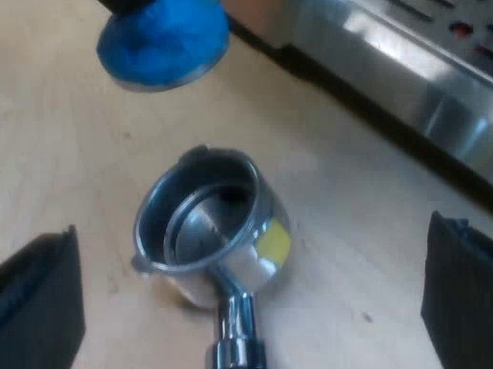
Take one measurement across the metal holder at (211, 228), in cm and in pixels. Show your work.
Physical span ≈ 5.8 cm
Edge pixels: (135, 242), (279, 270)
Apparent span = √((279 - 135)² + (270 - 242)²) = 147 px
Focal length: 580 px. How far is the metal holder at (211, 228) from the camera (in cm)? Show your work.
Depth = focal length · physical span / apparent span = 580 · 5.8 / 147 = 22.9 cm
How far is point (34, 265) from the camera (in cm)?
8.8
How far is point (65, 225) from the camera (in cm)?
28.0
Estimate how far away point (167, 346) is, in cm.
23.7
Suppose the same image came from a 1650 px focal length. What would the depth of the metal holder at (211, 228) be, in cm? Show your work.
Depth = focal length · physical span / apparent span = 1650 · 5.8 / 147 = 65.1 cm
